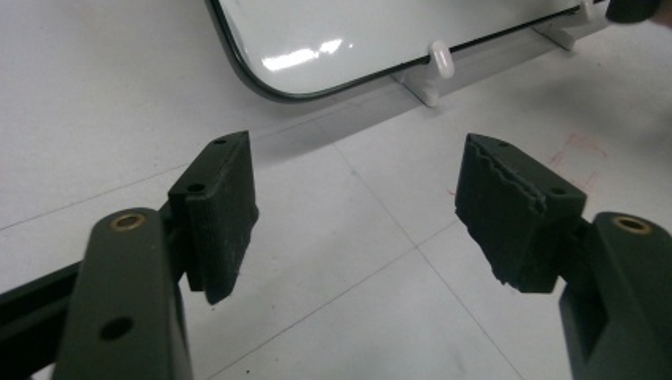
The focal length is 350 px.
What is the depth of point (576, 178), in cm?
20.6
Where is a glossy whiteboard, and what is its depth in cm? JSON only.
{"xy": [309, 45], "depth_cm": 16.4}
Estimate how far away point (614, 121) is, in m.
0.25
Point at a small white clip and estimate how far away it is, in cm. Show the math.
Position in the image: (420, 78)
Edge pixels: (413, 91), (450, 54)
Size in pixels = √((450 - 413)² + (91 - 54)²) = 52 px
Actual size ≈ 3.2 cm
Distance = focal length · actual size / size in pixels = 350 · 3.2 / 52 = 21.5 cm
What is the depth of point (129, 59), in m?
0.21
